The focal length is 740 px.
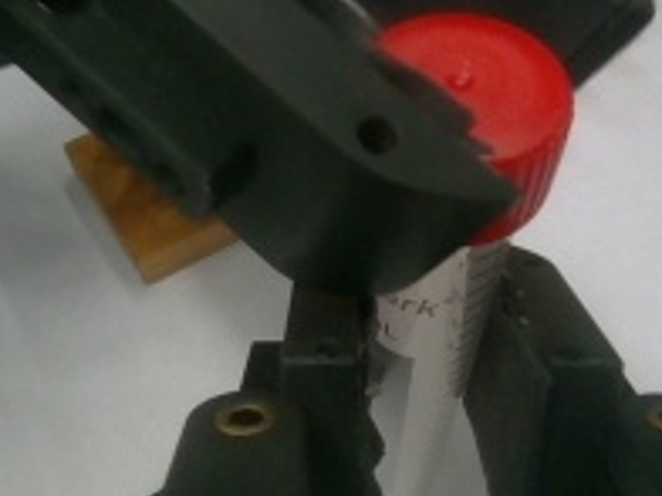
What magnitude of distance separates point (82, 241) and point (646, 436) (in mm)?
234

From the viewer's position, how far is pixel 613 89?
0.310 meters

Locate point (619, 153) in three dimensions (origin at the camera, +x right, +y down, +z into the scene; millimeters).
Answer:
(114, -37, 287)

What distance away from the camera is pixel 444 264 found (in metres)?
0.080

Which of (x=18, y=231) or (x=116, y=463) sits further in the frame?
(x=18, y=231)

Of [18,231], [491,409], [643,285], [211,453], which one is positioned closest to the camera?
[211,453]

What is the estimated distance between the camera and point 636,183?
0.277m

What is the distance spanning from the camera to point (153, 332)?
0.242 metres

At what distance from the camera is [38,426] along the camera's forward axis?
0.726ft

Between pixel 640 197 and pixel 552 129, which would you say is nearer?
pixel 552 129

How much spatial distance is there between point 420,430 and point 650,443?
0.036 m

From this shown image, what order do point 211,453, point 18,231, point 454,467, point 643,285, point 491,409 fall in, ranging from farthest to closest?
point 18,231, point 643,285, point 454,467, point 491,409, point 211,453

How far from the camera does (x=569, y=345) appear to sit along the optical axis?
77 millimetres

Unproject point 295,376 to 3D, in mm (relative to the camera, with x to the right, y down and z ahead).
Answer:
(-4, 13, 76)

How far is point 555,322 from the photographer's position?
0.271 feet

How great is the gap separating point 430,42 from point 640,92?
0.263 metres

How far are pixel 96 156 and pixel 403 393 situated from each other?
209 mm

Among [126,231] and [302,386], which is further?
[126,231]

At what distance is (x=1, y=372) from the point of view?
23.4cm

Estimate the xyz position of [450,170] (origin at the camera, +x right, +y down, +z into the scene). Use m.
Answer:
(0.011, -0.007, 0.068)

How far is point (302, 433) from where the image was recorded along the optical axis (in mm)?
70

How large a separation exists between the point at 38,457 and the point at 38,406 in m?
0.017
